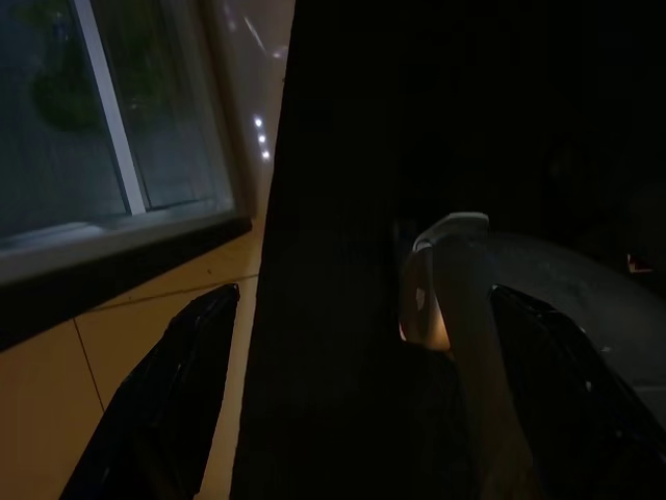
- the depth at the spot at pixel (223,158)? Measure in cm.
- It's about 51.8 centimetres away.
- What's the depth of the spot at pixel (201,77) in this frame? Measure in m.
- The camera is 0.510 metres from the spot at pixel (201,77).
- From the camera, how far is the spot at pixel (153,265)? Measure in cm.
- I'd say 29.3 centimetres.
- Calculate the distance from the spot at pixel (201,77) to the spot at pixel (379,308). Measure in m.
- I get 0.392 metres.
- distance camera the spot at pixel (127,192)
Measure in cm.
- Its depth is about 32.5 centimetres.
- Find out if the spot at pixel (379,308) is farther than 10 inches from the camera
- yes
